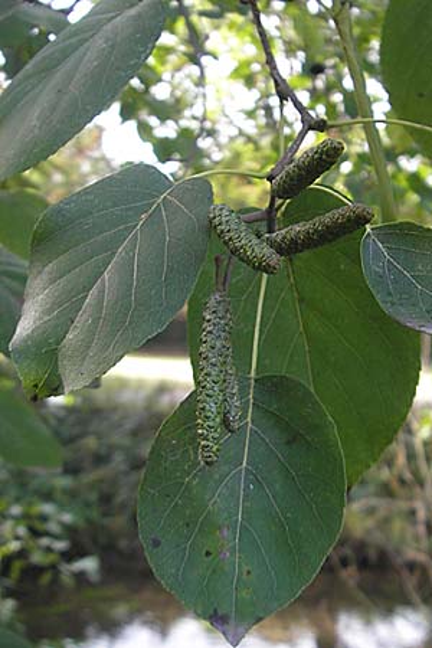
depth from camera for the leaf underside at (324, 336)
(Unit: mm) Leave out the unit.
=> 510
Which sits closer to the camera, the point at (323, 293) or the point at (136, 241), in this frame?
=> point at (136, 241)
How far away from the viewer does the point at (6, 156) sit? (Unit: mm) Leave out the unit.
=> 455
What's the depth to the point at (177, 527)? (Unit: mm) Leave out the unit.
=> 444
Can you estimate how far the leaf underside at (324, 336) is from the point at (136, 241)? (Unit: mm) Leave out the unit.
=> 105
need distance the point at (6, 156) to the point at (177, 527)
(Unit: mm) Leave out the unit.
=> 117
